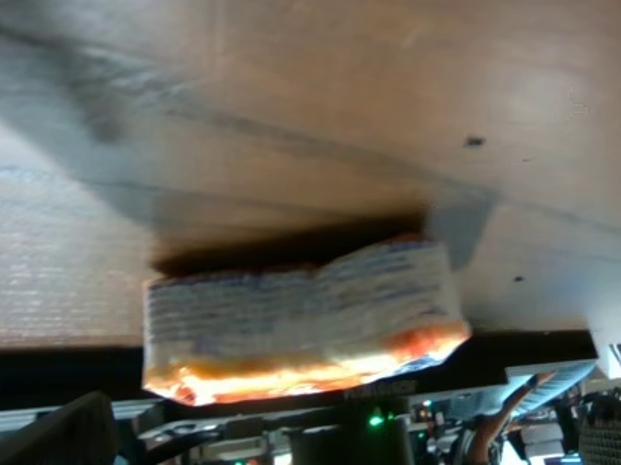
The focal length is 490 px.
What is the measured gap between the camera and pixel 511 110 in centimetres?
7.5

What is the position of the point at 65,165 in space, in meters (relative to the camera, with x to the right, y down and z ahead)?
(-0.036, -0.010, 0.075)

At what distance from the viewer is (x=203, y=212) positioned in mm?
95

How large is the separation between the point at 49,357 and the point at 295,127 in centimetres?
15.1

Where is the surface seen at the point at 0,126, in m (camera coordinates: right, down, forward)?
(-0.040, -0.014, 0.066)

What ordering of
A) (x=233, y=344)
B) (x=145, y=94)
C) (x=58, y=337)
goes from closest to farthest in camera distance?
(x=145, y=94) < (x=233, y=344) < (x=58, y=337)

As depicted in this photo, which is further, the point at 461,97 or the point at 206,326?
the point at 206,326

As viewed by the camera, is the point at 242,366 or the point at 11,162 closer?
the point at 11,162

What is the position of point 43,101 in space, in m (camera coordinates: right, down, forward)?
(-0.033, -0.016, 0.063)

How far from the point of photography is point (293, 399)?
0.700 feet

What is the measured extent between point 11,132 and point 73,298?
2.93 inches

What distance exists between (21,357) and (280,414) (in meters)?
0.103

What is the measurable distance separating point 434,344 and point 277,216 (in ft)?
0.136

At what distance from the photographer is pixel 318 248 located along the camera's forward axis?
11.8cm

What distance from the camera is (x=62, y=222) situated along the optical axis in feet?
0.301

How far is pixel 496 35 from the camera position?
0.060 meters

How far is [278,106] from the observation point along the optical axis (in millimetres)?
68

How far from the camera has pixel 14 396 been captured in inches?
6.73

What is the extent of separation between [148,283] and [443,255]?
7.4cm

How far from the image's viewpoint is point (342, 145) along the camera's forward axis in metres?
0.079

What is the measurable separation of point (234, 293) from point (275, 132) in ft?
0.154

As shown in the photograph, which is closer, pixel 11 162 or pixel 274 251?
pixel 11 162

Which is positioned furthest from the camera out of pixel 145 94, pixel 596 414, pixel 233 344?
pixel 233 344
